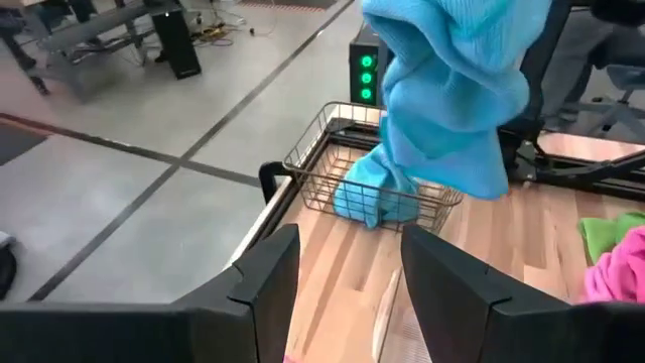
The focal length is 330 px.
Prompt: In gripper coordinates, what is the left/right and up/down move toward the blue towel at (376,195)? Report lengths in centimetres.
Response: It's 7.3 centimetres to the right and 14.5 centimetres down.

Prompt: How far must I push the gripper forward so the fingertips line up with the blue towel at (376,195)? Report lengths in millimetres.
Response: I'd say 403 millimetres.

